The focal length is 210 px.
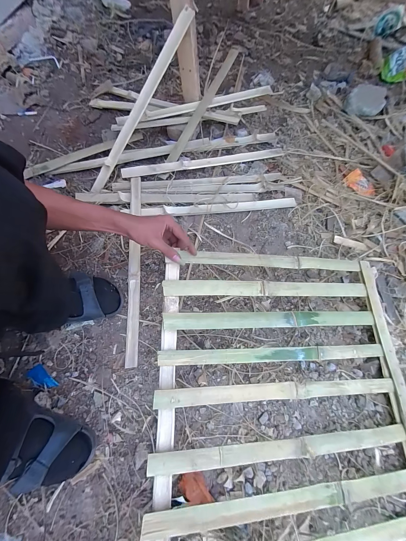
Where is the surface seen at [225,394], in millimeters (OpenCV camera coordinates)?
(38, 206, 353)

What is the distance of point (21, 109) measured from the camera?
650mm

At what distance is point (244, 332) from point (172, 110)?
0.684 m

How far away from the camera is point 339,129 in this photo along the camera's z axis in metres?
0.748

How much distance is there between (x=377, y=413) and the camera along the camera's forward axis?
0.435 metres

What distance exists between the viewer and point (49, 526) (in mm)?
359

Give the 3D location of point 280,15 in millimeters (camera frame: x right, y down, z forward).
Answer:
(364, -1196, 993)

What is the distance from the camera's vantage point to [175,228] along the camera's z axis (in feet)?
1.374

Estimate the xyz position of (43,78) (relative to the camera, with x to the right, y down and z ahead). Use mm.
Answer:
(-536, -645, 712)

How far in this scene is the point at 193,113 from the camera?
2.141 feet

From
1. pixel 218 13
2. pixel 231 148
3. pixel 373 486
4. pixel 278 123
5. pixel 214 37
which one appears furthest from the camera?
pixel 218 13

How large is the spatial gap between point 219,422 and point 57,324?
37.8cm

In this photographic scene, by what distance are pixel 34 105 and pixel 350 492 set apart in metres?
1.206

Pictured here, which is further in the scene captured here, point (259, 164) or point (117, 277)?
point (259, 164)

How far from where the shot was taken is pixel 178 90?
0.787m

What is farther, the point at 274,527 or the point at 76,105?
the point at 76,105

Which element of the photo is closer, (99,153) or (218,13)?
(99,153)

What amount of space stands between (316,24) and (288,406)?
1553 mm

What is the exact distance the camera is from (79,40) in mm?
756

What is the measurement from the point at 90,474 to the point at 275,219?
695mm

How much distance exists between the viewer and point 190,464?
31.6 cm

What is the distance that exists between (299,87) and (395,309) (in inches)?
34.28

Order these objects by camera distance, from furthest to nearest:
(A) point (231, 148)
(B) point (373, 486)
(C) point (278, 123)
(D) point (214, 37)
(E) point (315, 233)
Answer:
(D) point (214, 37) > (C) point (278, 123) > (A) point (231, 148) > (E) point (315, 233) > (B) point (373, 486)
